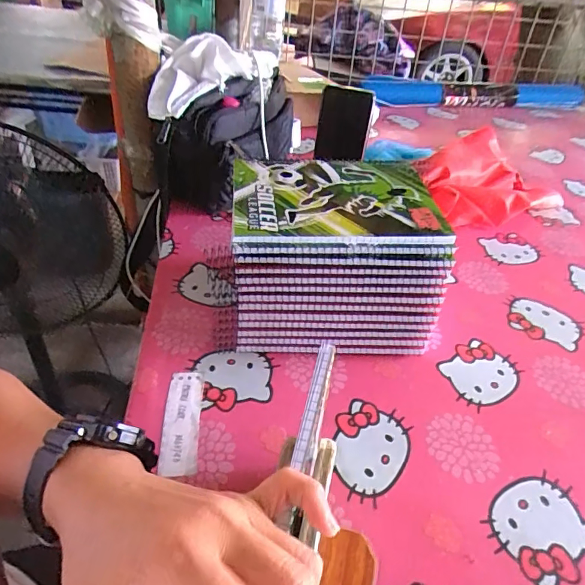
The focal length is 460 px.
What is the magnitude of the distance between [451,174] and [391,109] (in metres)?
0.484

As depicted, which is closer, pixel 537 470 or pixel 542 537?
pixel 542 537

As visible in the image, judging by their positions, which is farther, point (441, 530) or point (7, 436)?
point (441, 530)

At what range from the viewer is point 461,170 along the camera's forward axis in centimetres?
71.7

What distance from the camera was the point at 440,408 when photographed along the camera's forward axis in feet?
1.456

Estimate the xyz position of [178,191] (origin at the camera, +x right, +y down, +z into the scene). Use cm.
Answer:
(-16.5, -14.6, 66.3)

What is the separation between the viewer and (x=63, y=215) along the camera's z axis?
175.5 centimetres

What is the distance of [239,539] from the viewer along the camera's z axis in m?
0.173

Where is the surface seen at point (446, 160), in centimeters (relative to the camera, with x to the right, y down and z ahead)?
(24.1, -20.5, 71.4)

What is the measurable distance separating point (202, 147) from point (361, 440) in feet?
1.390

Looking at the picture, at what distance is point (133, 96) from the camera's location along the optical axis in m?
0.606

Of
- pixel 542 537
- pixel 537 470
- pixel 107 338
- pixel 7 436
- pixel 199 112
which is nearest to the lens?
pixel 7 436

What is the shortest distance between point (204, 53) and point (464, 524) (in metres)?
0.631

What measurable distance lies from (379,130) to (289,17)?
0.675m

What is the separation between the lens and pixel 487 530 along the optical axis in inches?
14.20

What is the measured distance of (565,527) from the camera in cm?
36.5

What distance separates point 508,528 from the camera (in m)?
0.363

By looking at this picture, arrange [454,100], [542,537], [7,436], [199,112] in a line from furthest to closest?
[454,100]
[199,112]
[542,537]
[7,436]

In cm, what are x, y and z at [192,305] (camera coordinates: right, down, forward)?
(-11.6, 1.5, 52.9)

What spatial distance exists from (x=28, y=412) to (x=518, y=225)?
2.202ft

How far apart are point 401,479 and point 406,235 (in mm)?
209

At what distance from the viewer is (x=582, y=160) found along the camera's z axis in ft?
3.046
